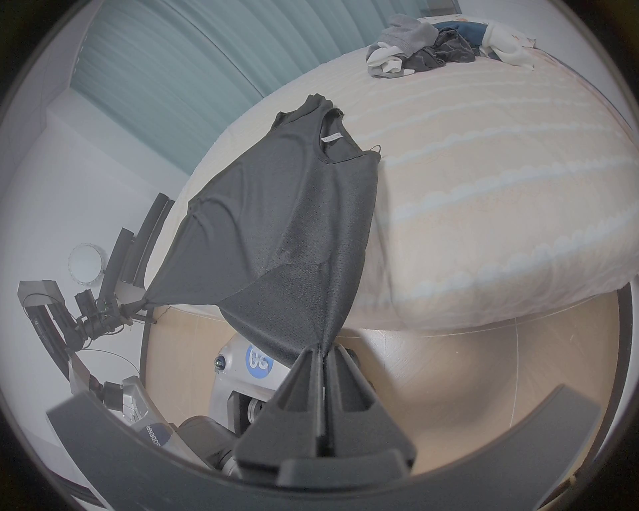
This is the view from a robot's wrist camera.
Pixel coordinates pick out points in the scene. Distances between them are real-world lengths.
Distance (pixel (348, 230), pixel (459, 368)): 51.1 centimeters
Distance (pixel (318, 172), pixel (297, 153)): 9.5 centimeters
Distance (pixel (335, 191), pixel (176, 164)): 284.5 centimeters
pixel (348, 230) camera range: 14.0 centimeters
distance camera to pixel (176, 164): 179.9 centimeters
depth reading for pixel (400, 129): 19.2 centimeters
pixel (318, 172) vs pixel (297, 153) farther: Pixel (297, 153)
